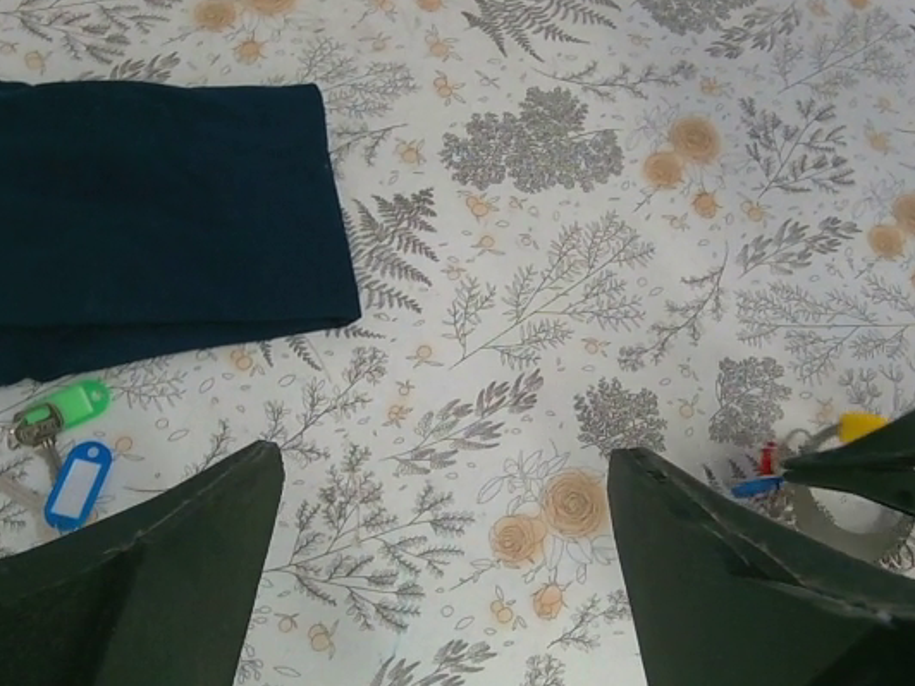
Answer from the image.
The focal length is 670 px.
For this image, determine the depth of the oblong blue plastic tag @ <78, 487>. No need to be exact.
35 cm.

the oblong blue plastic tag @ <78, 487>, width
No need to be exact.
2 cm.

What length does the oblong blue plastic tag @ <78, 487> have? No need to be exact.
5 cm.

